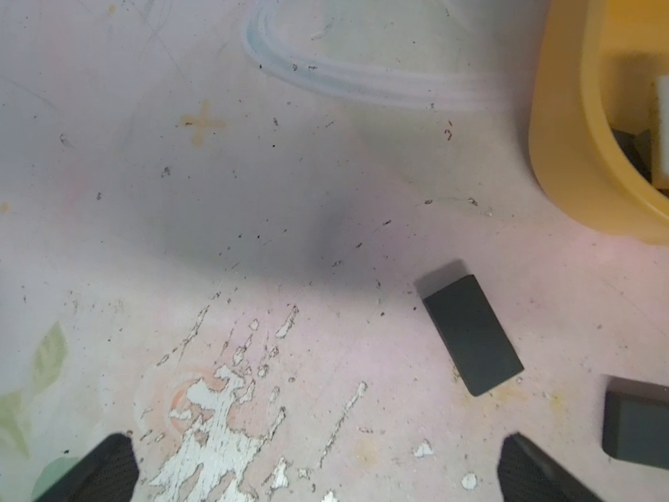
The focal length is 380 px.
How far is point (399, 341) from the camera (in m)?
0.182
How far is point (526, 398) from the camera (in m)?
0.175
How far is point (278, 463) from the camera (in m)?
0.179
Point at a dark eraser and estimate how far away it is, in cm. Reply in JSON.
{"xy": [472, 341], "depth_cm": 17.2}
